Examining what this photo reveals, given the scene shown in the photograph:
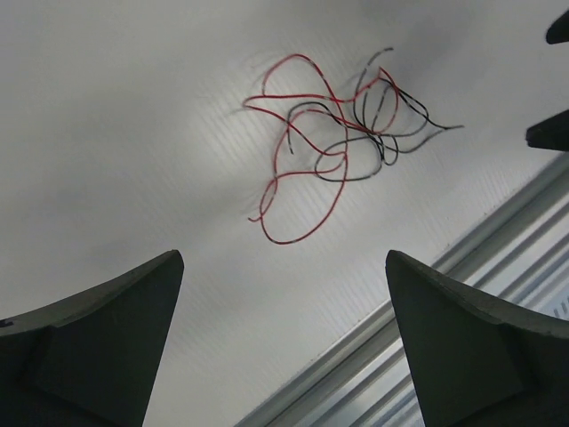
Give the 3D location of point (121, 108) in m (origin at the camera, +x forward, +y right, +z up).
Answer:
(0.206, -0.094, 0.071)

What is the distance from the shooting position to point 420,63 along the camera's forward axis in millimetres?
247

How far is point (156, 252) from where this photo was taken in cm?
23.0

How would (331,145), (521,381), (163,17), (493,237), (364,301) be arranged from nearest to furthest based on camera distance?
1. (521,381)
2. (163,17)
3. (331,145)
4. (364,301)
5. (493,237)

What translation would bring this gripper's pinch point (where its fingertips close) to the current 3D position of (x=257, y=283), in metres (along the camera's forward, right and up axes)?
(0.104, -0.012, -0.026)

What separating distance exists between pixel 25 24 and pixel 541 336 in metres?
0.259

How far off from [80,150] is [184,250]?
89 mm

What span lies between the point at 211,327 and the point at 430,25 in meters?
0.276

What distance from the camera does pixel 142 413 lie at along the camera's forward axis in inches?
4.33

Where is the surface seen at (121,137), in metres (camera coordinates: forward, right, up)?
(0.209, -0.095, 0.055)

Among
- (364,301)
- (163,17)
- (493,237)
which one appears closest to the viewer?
(163,17)

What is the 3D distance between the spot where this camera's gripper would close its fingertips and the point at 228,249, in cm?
9.8

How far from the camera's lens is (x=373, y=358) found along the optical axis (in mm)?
301

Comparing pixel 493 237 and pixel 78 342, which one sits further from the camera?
pixel 493 237

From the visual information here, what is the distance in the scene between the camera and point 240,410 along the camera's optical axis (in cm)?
27.5

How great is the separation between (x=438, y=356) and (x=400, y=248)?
0.194 meters

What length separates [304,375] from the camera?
0.286m

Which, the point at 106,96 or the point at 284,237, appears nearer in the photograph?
the point at 106,96

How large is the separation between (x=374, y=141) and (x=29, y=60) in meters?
0.223

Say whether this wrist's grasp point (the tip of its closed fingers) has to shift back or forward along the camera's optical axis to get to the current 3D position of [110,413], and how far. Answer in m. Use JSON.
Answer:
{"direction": "back", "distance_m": 0.060}

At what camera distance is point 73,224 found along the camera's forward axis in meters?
0.213

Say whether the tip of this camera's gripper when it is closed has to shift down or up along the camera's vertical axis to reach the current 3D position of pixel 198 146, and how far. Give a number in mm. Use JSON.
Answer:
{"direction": "up", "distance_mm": 69}

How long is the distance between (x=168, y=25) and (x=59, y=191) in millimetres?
121

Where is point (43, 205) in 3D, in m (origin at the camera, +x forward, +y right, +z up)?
(0.206, -0.141, 0.013)

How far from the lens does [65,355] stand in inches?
2.83

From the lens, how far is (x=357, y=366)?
0.983 feet

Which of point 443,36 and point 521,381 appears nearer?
point 521,381
